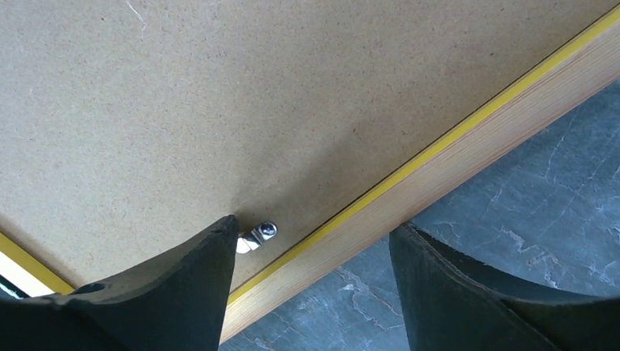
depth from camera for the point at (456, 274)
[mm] Approximately 81 millimeters
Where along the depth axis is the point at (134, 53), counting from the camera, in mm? Approximately 130 millimeters
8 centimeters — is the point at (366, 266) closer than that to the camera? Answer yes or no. No
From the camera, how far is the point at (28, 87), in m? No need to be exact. Approximately 0.14 meters
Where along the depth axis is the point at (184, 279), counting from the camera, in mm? Approximately 88 millimeters
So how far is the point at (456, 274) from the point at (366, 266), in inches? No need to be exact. Approximately 3 inches
